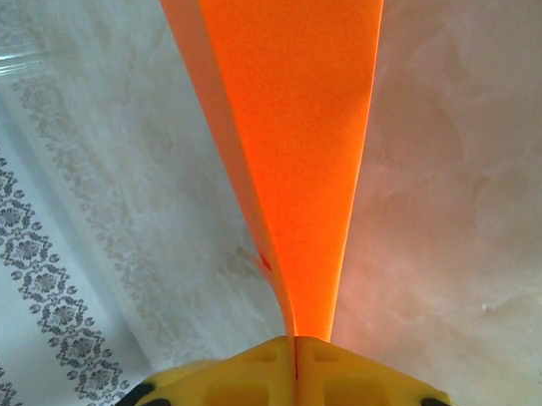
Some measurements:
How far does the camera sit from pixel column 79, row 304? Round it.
65 centimeters
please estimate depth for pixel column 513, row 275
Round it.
9 centimeters
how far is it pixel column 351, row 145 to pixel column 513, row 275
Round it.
5 centimeters
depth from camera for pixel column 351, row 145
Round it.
11 centimeters
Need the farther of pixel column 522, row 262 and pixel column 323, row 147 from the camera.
pixel column 323, row 147
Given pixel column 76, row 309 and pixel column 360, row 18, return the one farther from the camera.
pixel column 76, row 309
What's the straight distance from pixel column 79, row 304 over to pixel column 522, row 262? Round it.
69 centimeters
